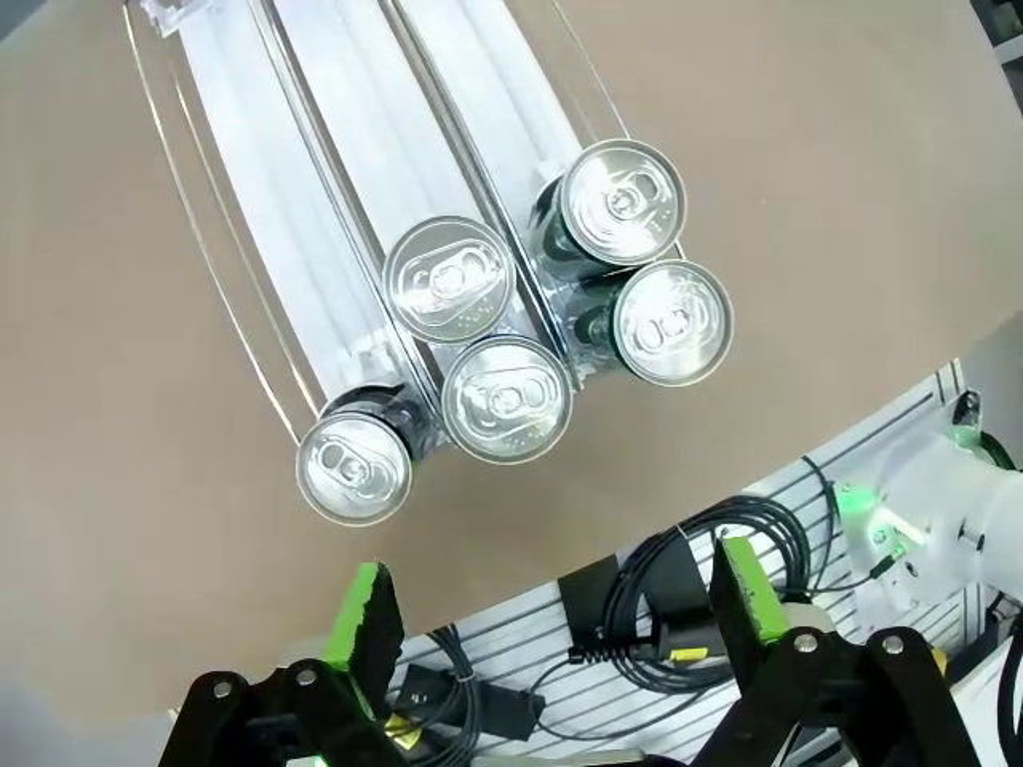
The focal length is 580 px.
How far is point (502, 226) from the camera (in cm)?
34.6
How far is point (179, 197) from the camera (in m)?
0.336
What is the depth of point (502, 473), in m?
0.376
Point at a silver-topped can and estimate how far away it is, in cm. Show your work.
Location: (659, 318)
Opposite edges: (640, 270), (670, 386)
Size in pixels = √((670 − 640)² + (386 − 270)²) = 120 px
Actual size ≈ 4.8 cm
Depth = focal length × actual size ÷ size in pixels = 580 × 4.8 ÷ 120 = 23.2 cm
